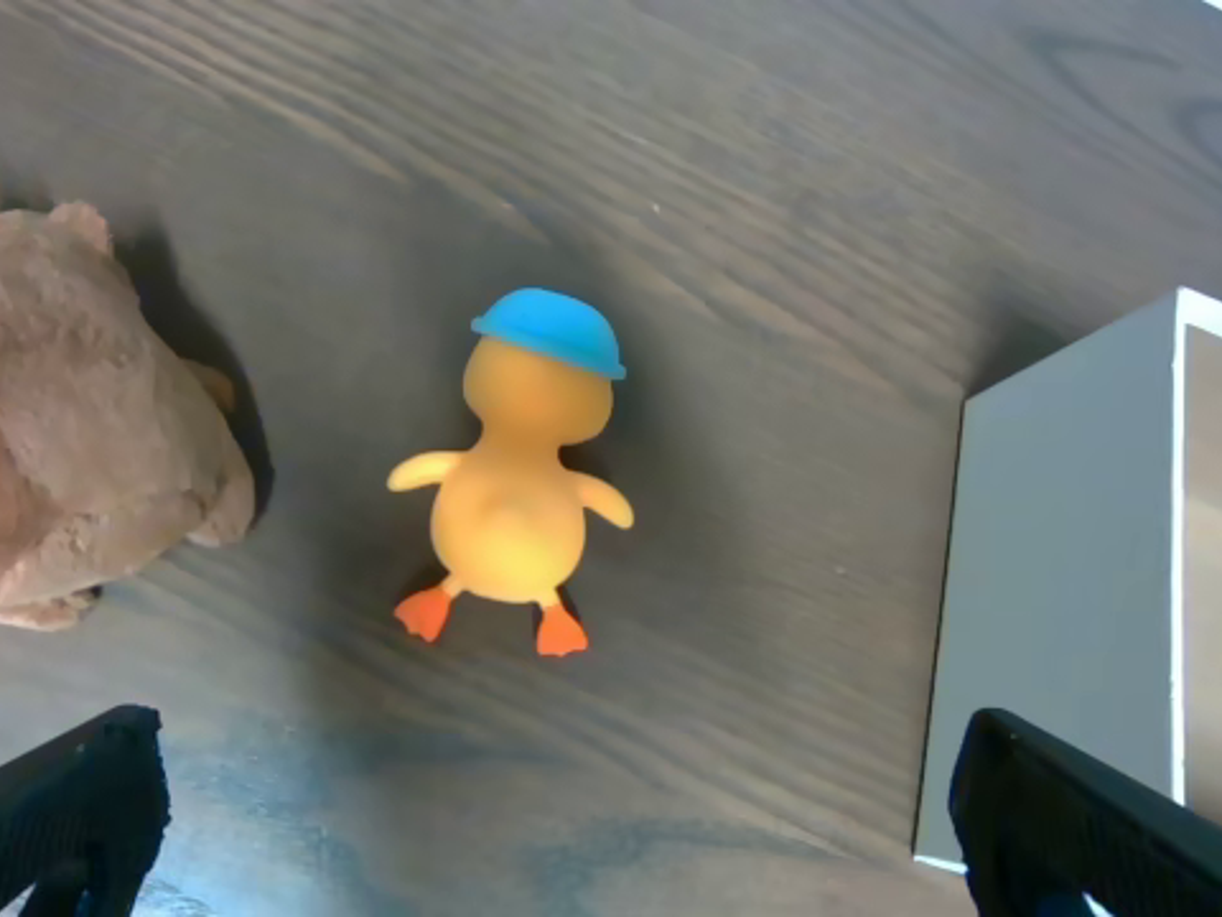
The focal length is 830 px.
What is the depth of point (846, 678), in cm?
30.4
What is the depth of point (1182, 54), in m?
0.464
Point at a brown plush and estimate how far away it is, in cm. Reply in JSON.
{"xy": [59, 462], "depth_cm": 19.6}
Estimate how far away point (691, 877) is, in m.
0.270
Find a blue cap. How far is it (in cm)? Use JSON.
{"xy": [538, 319], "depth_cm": 26.4}
